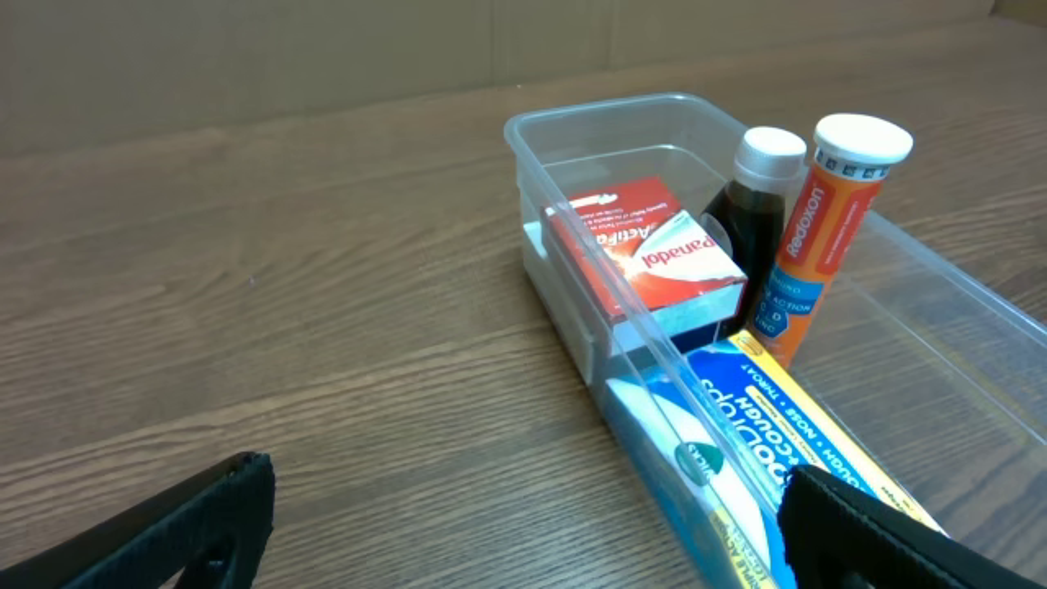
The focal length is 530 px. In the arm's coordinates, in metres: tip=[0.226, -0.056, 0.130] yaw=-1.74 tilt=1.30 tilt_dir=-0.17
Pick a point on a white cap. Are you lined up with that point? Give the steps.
White cap: at (772, 148)
Where the gripper would land if lowered straight down: below the picture
Offset right in the picture ≈ 0.116 m
Offset up in the picture ≈ 0.183 m
Picture right, in the arm's axes = (cos(yaw), sin(yaw)) = (cos(-1.74), sin(-1.74)) = (-0.168, -0.986)
Picture up, in the arm's axes = (-sin(yaw), cos(yaw)) = (0.986, -0.168)
Move = offset right · picture right + offset up · picture up = 0.116 · (-0.168, -0.986) + 0.183 · (0.986, -0.168) = (0.161, -0.145) m
New position = tip + move = (0.226, -0.056) + (0.161, -0.145) = (0.387, -0.201) m
Length of the move = √(0.161² + (-0.145)²) = 0.217 m
Lined up (within 0.02 m)? 0.217 ≥ 0.02, so no
